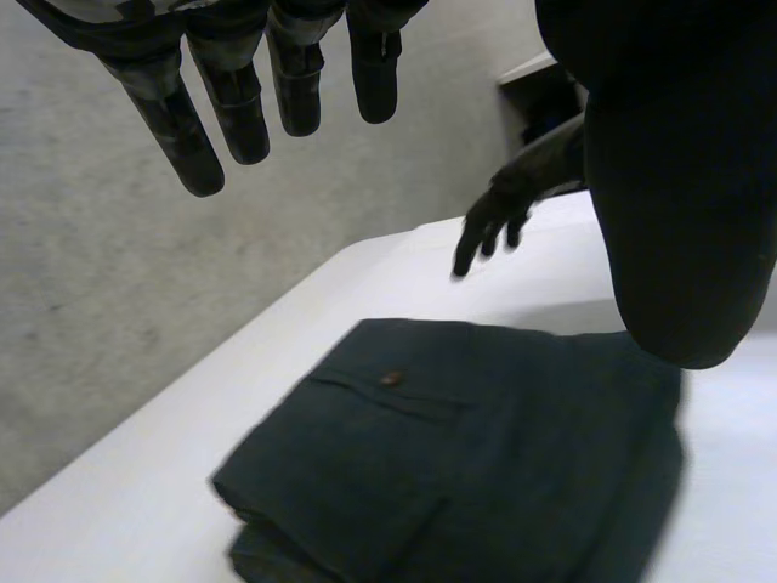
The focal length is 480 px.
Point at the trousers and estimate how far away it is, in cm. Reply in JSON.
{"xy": [460, 474], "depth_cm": 29.6}
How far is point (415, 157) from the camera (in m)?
1.209
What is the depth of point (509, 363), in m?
0.381
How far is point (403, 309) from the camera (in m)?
0.573
